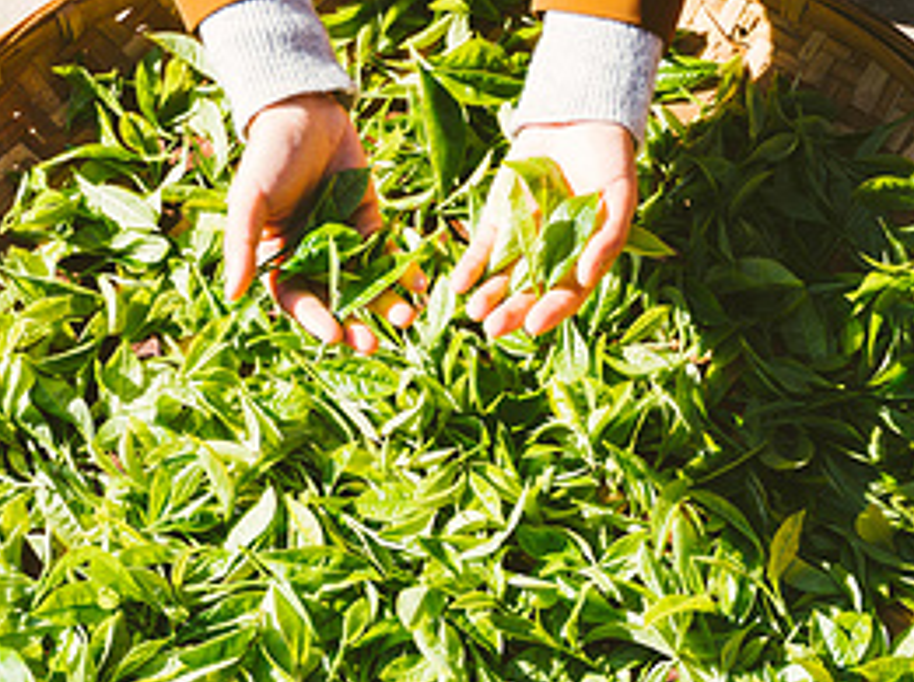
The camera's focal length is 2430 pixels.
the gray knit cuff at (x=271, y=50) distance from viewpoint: 1.59 m
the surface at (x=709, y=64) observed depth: 1.79 m
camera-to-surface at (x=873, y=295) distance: 1.66 m
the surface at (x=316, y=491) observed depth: 1.66 m
